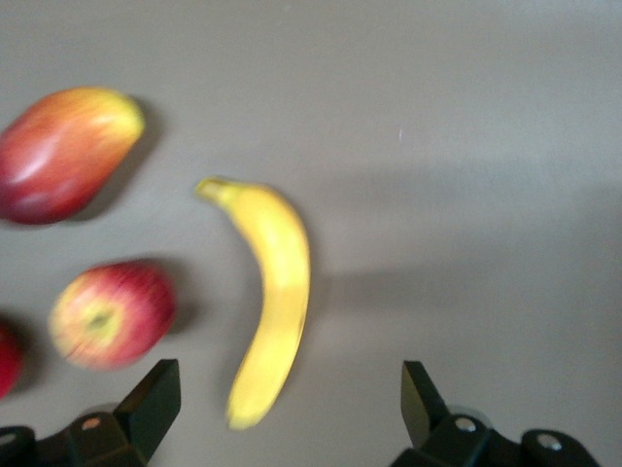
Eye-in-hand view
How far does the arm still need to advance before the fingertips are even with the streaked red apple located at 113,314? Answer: Something like 7.4 cm.
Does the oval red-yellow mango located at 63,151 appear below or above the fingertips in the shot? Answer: The oval red-yellow mango located at 63,151 appears above the fingertips in the shot.
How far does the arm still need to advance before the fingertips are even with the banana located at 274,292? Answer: Something like 10.7 cm.
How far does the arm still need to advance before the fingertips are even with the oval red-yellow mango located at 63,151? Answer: Something like 8.2 cm.
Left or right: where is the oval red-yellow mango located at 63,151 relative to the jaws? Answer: That's left.
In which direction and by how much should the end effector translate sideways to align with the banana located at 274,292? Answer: Best guess: 1.8 cm to the left.
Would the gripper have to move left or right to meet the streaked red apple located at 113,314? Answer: From what I can see, left.
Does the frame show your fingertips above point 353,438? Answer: Yes.
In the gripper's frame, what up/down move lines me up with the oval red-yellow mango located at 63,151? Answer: Move the gripper 11.0 cm up.
